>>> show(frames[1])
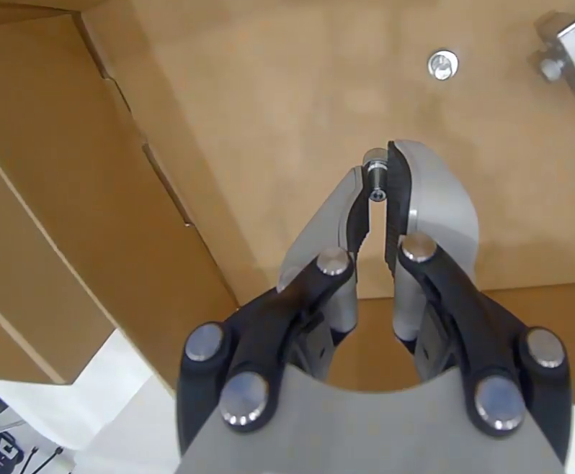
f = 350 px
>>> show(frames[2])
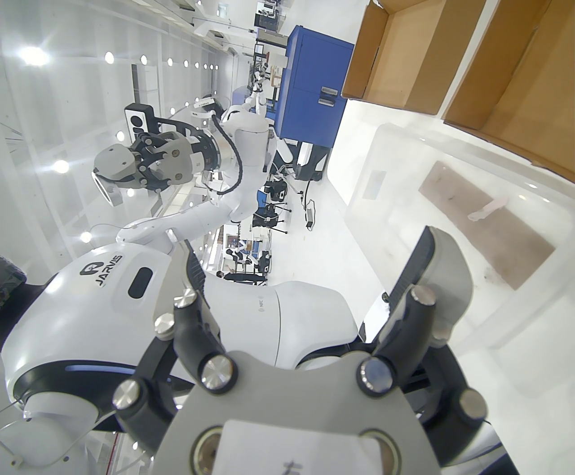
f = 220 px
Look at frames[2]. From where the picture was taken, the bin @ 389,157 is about forty centimetres away.
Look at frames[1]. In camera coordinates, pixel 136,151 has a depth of twenty centimetres.
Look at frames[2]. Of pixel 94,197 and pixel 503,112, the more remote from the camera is pixel 94,197.
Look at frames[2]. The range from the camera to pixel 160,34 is four hundred seventy-three centimetres.
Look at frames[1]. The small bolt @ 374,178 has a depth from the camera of twelve centimetres.
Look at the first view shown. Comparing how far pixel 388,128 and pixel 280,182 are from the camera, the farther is pixel 280,182.
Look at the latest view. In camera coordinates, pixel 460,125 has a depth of twenty-eight centimetres.
